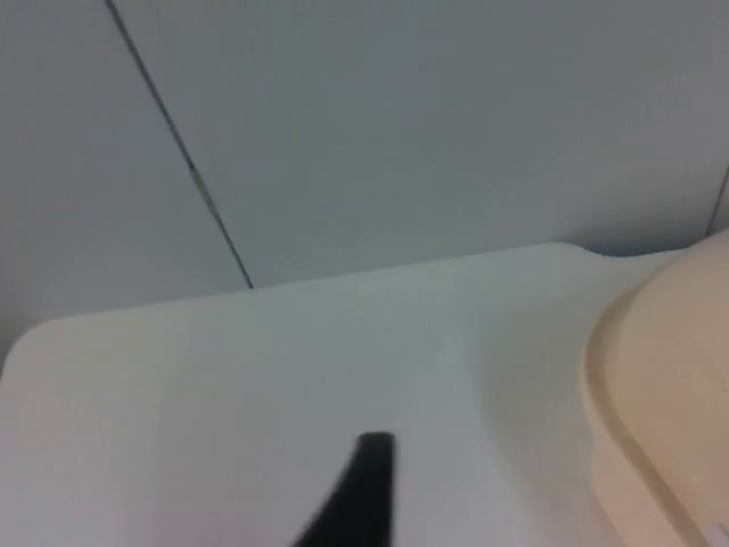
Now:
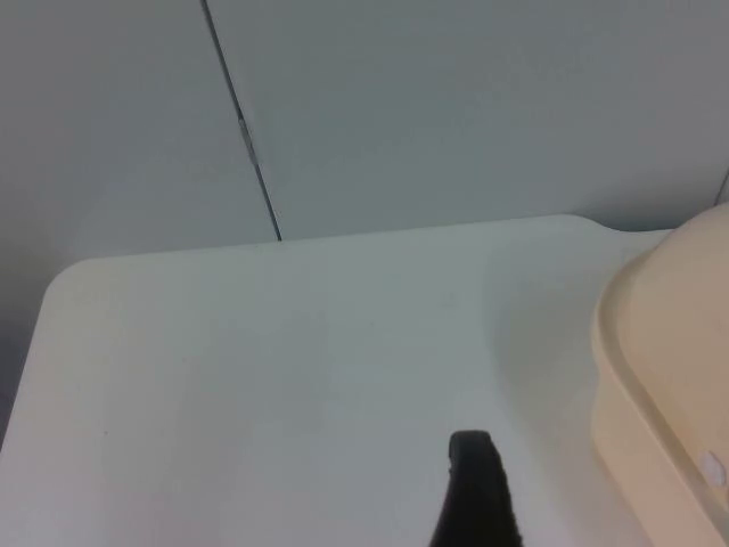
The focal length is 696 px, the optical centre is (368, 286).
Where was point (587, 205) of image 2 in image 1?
[575, 229]
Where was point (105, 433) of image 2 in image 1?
[68, 515]
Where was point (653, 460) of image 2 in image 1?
[658, 528]
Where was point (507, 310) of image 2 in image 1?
[495, 350]
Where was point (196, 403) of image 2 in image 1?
[164, 476]
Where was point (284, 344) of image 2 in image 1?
[257, 403]
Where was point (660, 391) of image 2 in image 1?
[659, 451]
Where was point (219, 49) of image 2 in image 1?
[157, 97]
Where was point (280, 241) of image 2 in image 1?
[250, 288]
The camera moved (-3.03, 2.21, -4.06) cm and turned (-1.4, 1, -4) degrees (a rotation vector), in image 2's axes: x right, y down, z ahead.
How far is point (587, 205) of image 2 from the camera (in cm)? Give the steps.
Same point in image 1: (575, 229)
Lens distortion: small
Without the rotation = (575, 229) rotated by (1.4, -1, 4) degrees = (566, 226)
Disparity in x = 566 - 587 = -21 px
Pixels from centre = 566 - 368 = 198 px
Depth = (focal length · move right - pixels from centre · move ahead) / disparity = (696 · (-3.03) - 198 · (-4.06)) / (-21) = (-2108.88 - (-803.88)) / (-21) = -1305 / (-21) = 62.1 cm
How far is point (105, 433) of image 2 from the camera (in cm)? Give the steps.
Same point in image 1: (68, 515)
Lens distortion: small
Without the rotation = (68, 515) rotated by (1.4, -1, 4) degrees = (41, 476)
Disparity in x = 41 - 105 = -64 px
Pixels from centre = 41 - 368 = -327 px
Depth = (focal length · move right - pixels from centre · move ahead) / disparity = (696 · (-3.03) - (-327) · (-4.06)) / (-64) = (-2108.88 - 1327.62) / (-64) = -3436.5 / (-64) = 53.7 cm
